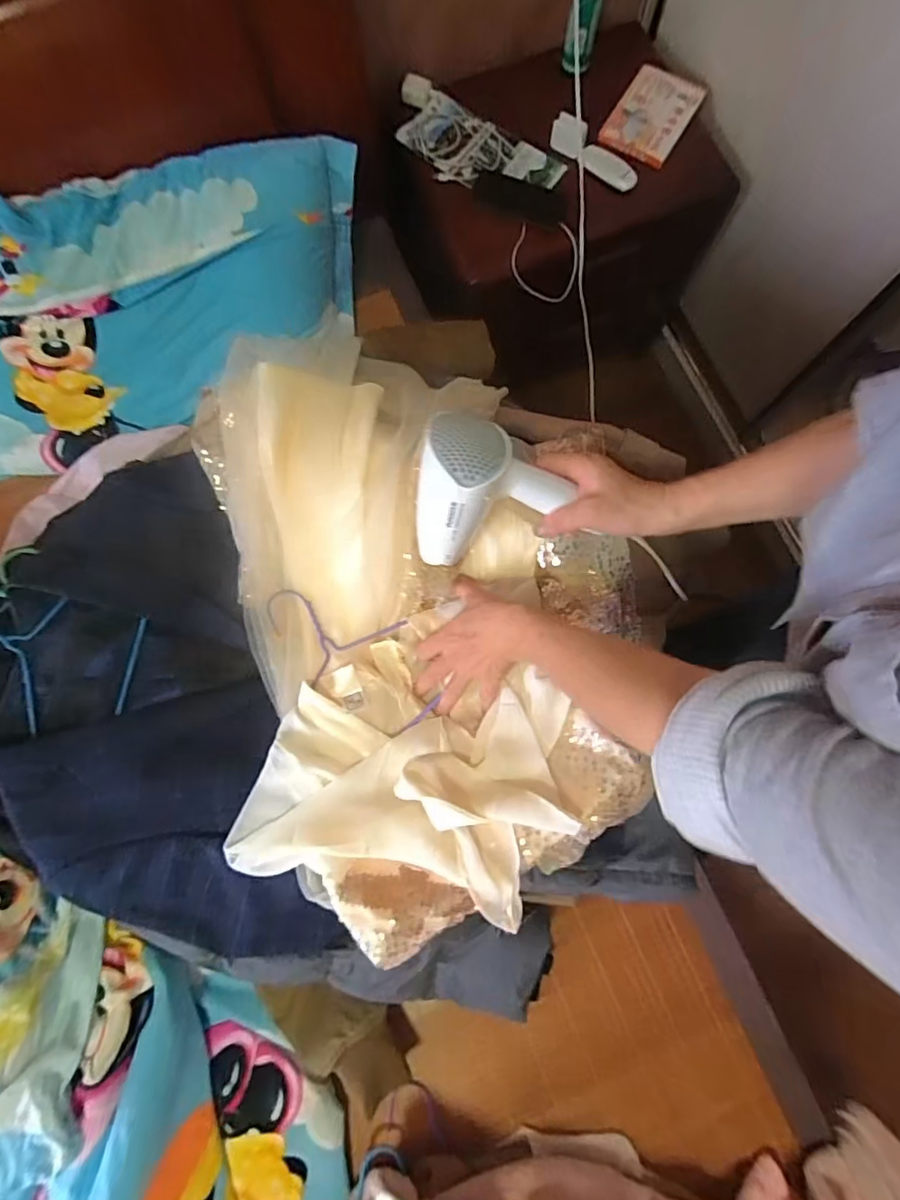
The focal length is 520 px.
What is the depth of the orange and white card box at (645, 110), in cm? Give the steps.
Edge pixels: (678, 74), (625, 157)
Actual size ≈ 17.3 cm
Size in pixels = √((678 - 625)² + (157 - 74)²) = 98 px
Distance from the camera = focal length · actual size / size in pixels = 520 · 17.3 / 98 = 91.8 cm
